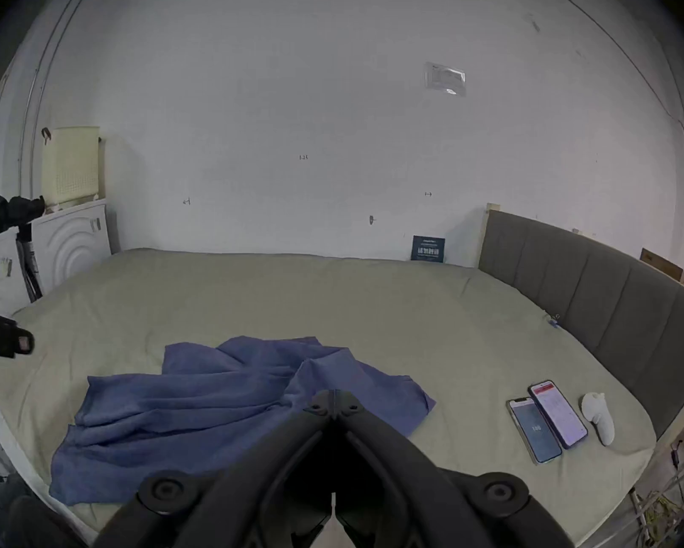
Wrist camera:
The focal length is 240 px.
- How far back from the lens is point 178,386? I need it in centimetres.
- roughly 28.7 centimetres
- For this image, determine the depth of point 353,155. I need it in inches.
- roughly 41.1 inches
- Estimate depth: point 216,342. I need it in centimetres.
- roughly 45.3 centimetres
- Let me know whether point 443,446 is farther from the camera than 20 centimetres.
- yes
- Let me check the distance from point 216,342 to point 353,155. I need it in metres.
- roughly 0.967 metres
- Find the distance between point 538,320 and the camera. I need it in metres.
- roughly 0.565 metres
